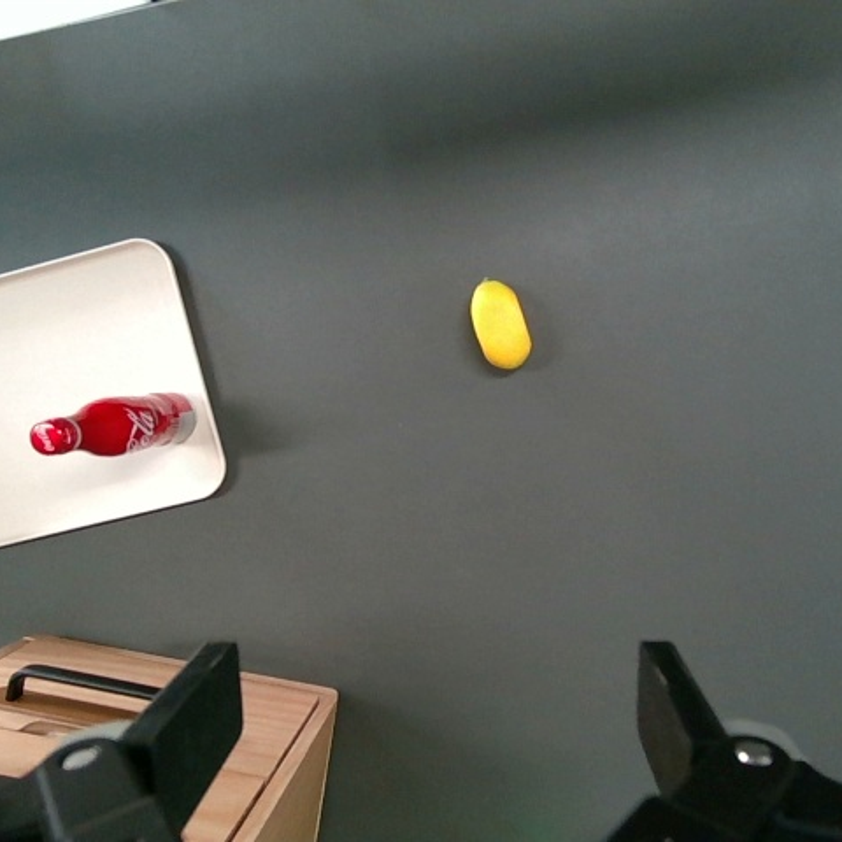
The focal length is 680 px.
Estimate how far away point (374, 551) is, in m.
0.67
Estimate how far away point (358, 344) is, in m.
0.66
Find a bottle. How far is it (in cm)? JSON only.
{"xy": [113, 425], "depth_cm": 53.0}
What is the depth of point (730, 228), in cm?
63.0
